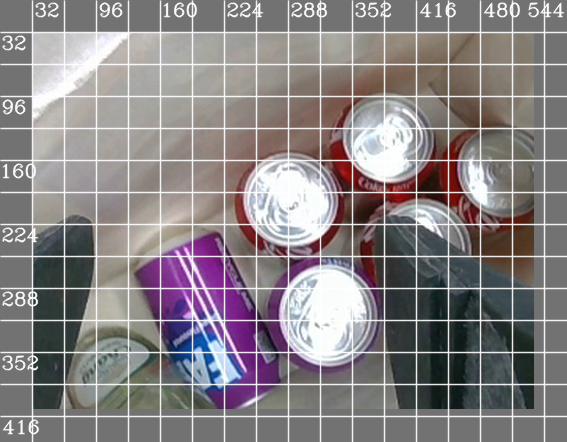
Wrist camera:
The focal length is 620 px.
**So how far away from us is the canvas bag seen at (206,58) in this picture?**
25.6 cm.

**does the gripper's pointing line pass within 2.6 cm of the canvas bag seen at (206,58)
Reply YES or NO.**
NO.

